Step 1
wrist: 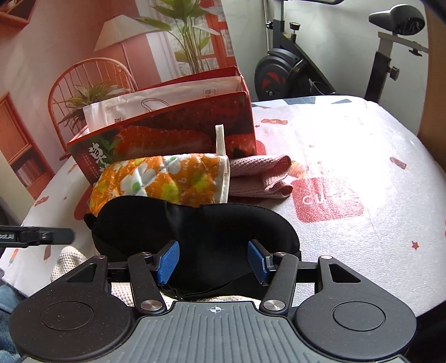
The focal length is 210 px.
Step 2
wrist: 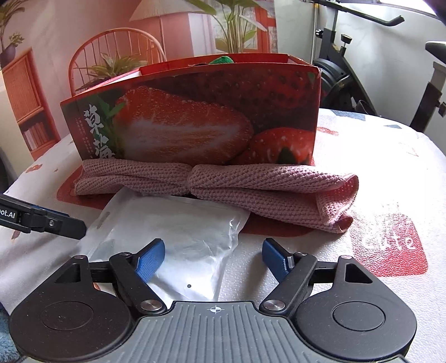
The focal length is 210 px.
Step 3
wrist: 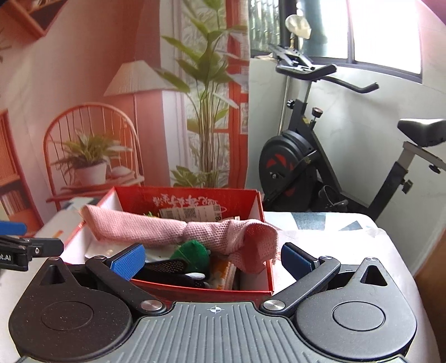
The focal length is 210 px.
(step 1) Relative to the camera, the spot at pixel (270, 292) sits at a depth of 6.4cm.
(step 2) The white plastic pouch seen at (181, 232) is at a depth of 18.1cm.
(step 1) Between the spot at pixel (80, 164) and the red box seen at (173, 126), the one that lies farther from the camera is the spot at pixel (80, 164).
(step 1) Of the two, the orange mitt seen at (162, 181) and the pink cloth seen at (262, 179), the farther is the pink cloth.
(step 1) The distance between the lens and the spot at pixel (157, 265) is 9.0cm.
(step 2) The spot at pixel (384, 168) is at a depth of 23.1cm.
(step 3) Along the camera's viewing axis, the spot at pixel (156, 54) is 65.2cm out.
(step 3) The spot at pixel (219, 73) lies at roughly 78.5cm from the camera.
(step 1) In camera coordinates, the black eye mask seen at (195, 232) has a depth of 19.2cm.
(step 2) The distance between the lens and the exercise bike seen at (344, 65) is 69.8cm.
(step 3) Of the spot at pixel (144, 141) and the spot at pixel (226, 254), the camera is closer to the spot at pixel (226, 254).
